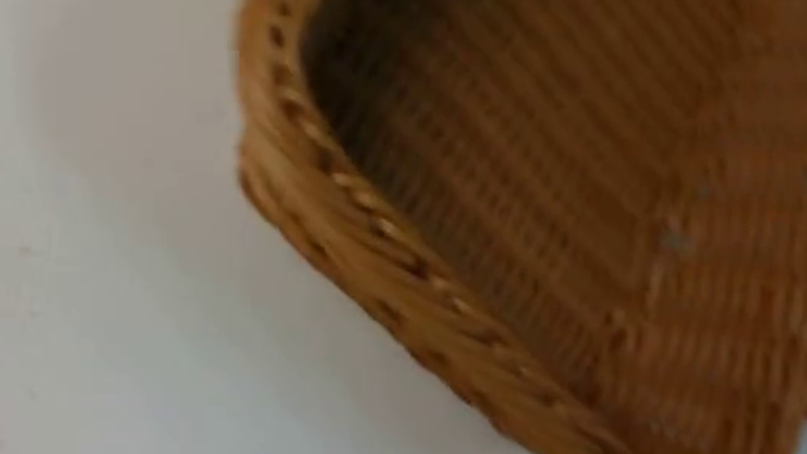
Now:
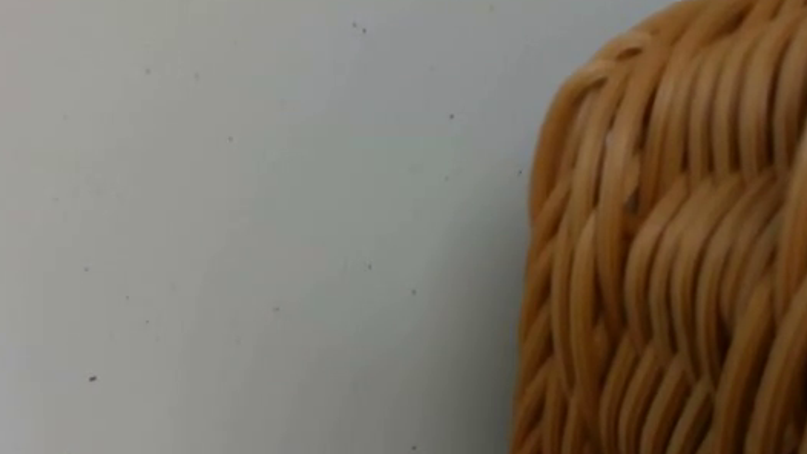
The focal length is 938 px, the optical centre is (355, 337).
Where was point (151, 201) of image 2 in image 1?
[24, 102]
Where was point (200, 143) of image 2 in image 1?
[44, 48]
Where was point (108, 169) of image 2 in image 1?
out of view
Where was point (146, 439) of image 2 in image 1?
[98, 282]
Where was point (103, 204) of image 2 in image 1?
out of view
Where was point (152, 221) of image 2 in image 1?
[31, 116]
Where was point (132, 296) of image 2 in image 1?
[40, 177]
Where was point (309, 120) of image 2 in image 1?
[127, 5]
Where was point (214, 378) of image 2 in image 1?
[135, 223]
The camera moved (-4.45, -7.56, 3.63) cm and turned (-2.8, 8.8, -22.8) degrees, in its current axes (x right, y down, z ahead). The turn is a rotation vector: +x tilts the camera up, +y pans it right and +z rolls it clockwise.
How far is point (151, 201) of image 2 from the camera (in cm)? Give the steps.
Same point in image 1: (24, 102)
Lens distortion: small
With the camera's turn undone = (24, 102) rotated by (2.8, -8.8, 22.8) degrees = (-12, -111)
Parallax in y = -111 - 201 = -312 px
Pixels from centre = -111 - 337 = -448 px
Depth = (focal length * move down - pixels from centre * move ahead) / parallax = (938 * (-7.56) - (-448) * 3.63) / (-312) = (-7091.28 - (-1626.24)) / (-312) = -5465.04 / (-312) = 17.5 cm
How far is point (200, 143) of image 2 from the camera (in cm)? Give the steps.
Same point in image 1: (44, 48)
Lens distortion: small
With the camera's turn undone = (44, 48) rotated by (2.8, -8.8, 22.8) degrees = (31, -155)
Parallax in y = -155 - 143 = -298 px
Pixels from centre = -155 - 337 = -492 px
Depth = (focal length * move down - pixels from centre * move ahead) / parallax = (938 * (-7.56) - (-492) * 3.63) / (-298) = (-7091.28 - (-1785.96)) / (-298) = -5305.32 / (-298) = 17.8 cm
